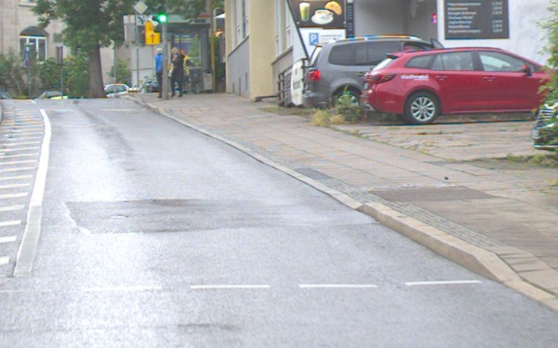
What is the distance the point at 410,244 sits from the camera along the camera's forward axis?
18.9 m

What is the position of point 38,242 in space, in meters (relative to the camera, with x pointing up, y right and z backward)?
(-0.54, -1.90, -19.37)

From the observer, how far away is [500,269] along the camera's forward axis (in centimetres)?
1640

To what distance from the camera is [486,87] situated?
150 feet

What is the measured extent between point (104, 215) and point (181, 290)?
22.8 feet

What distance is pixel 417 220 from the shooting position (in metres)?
20.7

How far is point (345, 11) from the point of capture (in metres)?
54.6

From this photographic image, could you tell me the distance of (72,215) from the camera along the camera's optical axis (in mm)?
22407

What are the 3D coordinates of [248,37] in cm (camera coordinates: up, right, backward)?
(443, -99, -7918)

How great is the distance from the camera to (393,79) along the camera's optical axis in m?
46.1

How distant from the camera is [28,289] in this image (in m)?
15.6

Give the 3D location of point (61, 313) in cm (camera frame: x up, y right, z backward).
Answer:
(-80, -126, -1420)

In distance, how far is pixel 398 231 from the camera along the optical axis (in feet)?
66.2
